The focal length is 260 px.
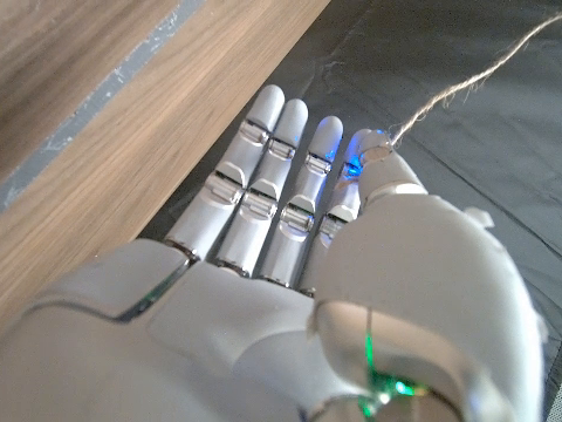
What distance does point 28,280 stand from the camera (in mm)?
276

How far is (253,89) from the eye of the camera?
1.664 feet

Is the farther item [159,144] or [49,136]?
[159,144]

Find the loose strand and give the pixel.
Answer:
(473, 81)

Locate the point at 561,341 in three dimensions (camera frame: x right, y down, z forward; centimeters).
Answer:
(61.7, 26.6, 54.7)

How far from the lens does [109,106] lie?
0.769ft

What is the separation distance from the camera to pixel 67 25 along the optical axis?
0.553 feet

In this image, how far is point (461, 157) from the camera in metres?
0.566

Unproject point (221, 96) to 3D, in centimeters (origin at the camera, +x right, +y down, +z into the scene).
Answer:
(-9.1, -16.2, 41.1)

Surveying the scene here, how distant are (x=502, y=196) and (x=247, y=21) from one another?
61.4cm

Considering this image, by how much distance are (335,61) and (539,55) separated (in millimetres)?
534

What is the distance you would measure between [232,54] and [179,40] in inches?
4.52

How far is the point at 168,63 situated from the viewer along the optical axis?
26.4cm

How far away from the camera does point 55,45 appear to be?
169 mm

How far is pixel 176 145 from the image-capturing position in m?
0.378

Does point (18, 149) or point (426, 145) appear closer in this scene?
point (18, 149)

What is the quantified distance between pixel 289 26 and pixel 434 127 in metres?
0.361
